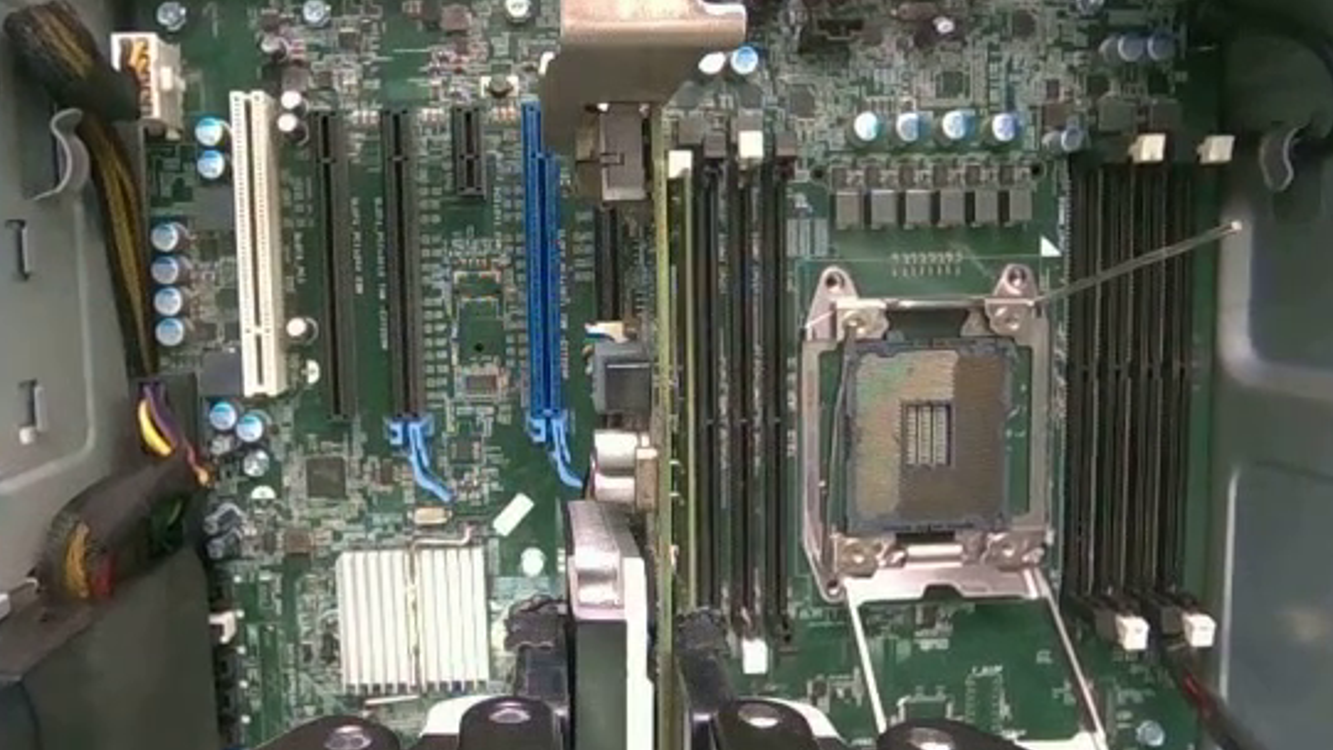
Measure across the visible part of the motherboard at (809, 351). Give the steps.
Actual size ≈ 31.0 cm
Endpoints: (189, 372), (1210, 338)
Apparent size = √((1210 − 189)² + (372 − 338)²) = 1022 px
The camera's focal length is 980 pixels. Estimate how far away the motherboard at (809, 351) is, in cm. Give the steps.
Depth = focal length × actual size / apparent size = 980 × 31.0 / 1022 = 29.7 cm
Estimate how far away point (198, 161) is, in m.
0.277
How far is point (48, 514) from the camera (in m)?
0.236
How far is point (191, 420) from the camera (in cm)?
27.8
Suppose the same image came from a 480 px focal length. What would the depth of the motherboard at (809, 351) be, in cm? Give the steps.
Depth = focal length × actual size / apparent size = 480 × 31.0 / 1022 = 14.6 cm
